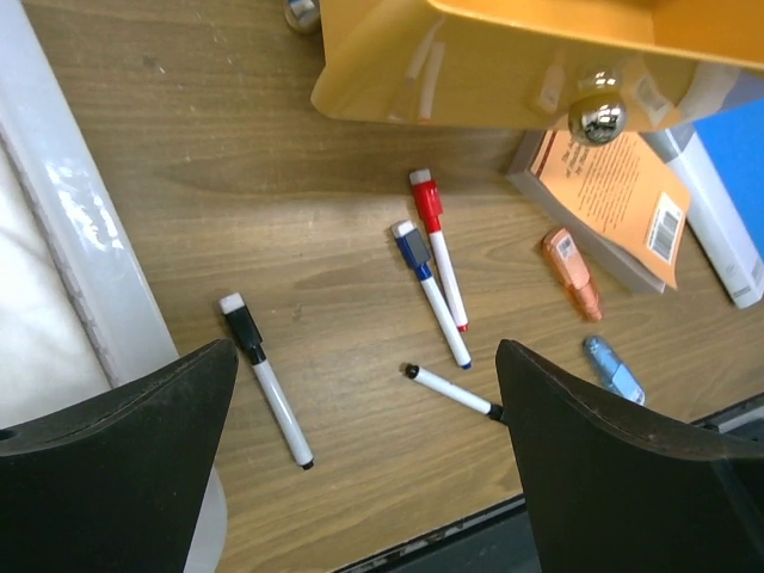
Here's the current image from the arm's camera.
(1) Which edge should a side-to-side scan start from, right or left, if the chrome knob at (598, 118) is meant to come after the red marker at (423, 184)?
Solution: Left
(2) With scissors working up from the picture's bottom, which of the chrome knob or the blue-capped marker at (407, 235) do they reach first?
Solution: The blue-capped marker
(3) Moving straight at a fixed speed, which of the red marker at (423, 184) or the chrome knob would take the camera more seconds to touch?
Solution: The red marker
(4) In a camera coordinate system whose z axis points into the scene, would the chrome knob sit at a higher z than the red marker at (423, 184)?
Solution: No
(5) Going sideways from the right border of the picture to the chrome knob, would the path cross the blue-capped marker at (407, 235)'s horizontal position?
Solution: No
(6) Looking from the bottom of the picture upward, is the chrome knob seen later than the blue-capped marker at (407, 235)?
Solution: Yes
